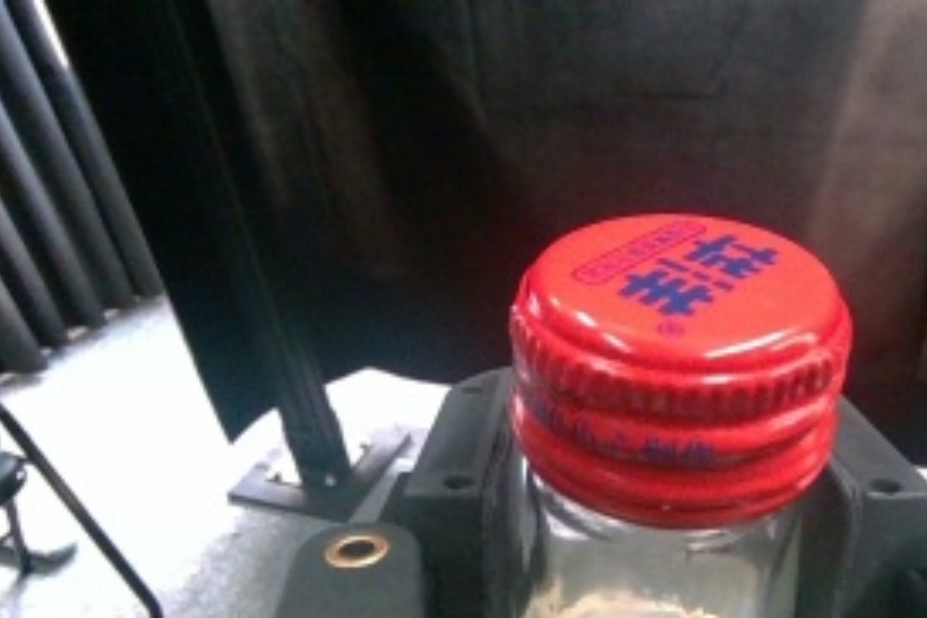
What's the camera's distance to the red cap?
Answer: about 73 millimetres
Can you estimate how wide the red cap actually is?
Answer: about 33 millimetres
